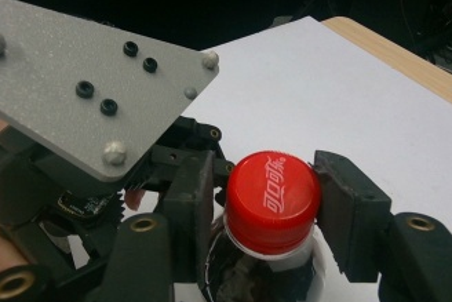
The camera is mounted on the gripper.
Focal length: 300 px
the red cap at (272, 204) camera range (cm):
10.5
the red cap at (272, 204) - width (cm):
3.2
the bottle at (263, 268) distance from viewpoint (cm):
12.0
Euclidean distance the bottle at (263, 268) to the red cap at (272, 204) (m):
0.031
